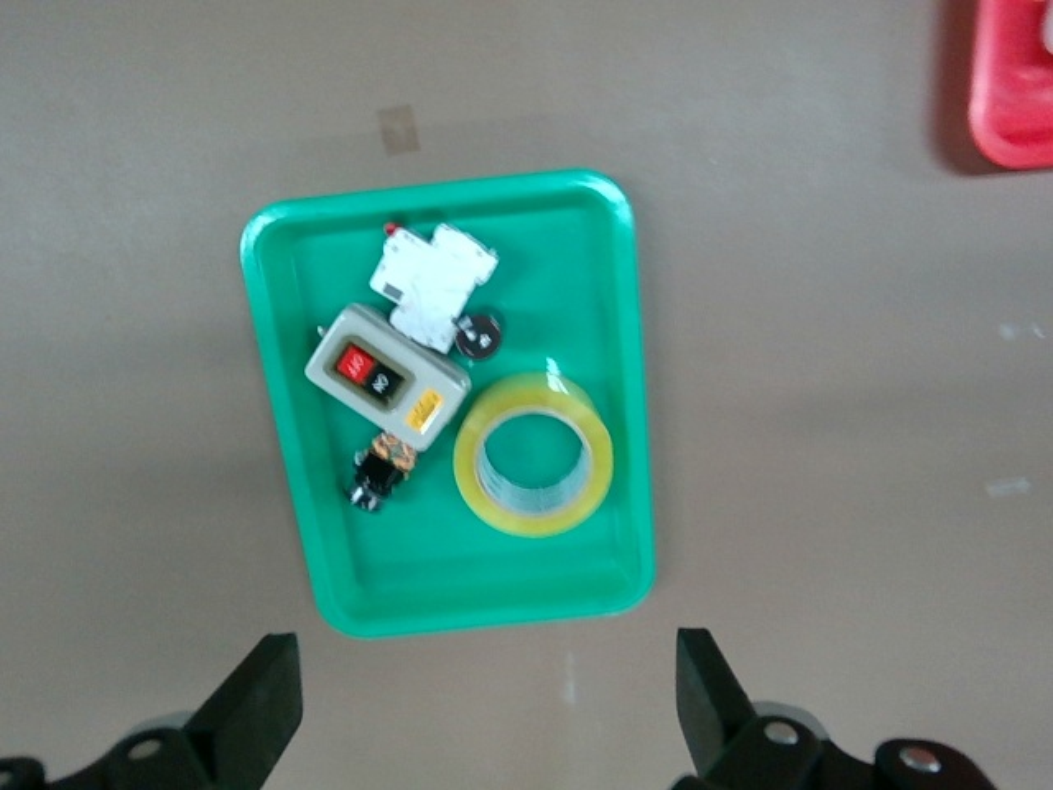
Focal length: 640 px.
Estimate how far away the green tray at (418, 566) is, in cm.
48.0
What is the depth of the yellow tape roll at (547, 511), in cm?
45.6
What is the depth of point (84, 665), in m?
0.539
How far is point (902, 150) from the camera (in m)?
0.437
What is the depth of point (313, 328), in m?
0.461
